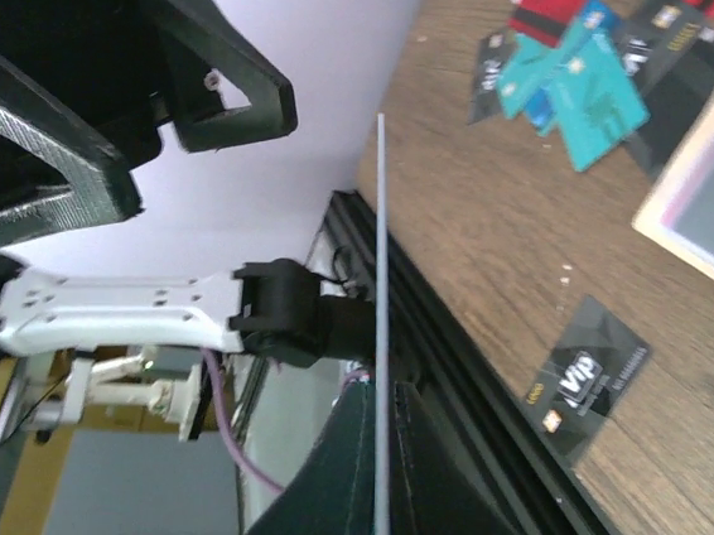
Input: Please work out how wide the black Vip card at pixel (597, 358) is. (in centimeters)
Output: Roughly 4.8 cm
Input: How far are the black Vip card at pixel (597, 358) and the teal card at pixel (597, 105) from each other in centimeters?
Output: Roughly 15.8 cm
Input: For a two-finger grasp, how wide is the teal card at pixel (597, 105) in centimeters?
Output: Roughly 5.5 cm
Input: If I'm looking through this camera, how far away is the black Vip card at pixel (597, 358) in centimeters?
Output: Roughly 27.6 cm
